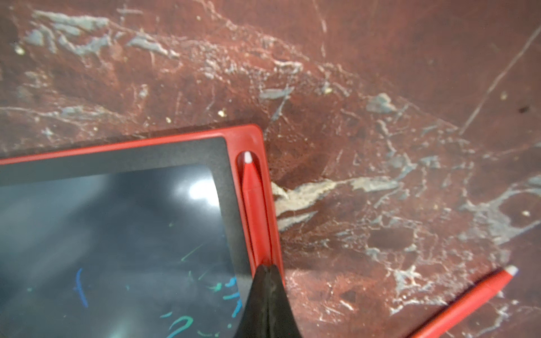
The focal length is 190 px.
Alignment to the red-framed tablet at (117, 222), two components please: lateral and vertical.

left by 7.5 cm; up by 2.2 cm

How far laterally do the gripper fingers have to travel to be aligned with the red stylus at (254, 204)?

left by 0.6 cm

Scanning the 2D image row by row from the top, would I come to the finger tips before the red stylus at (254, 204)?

no

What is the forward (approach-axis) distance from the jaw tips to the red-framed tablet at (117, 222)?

1.0 cm

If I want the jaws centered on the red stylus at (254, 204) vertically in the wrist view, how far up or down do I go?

up by 3.5 cm

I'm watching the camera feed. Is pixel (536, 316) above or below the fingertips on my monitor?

below

